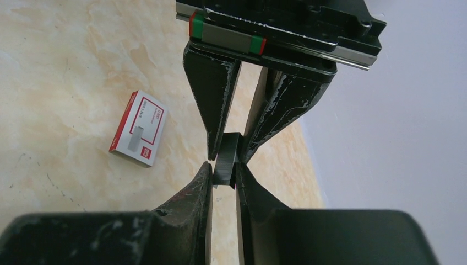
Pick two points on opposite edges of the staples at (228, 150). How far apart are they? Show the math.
Actual size ≈ 3.3 cm
Edge pixels: (223, 184), (232, 132)
Size in pixels = √((232 - 223)² + (184 - 132)²) = 53 px
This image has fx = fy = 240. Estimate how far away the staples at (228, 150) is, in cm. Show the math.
Depth = focal length · actual size / size in pixels = 240 · 3.3 / 53 = 14.9 cm
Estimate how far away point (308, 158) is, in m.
0.612
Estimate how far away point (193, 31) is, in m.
0.091
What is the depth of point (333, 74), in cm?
9.4
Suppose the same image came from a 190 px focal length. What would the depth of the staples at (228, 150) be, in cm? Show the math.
Depth = focal length · actual size / size in pixels = 190 · 3.3 / 53 = 11.8 cm
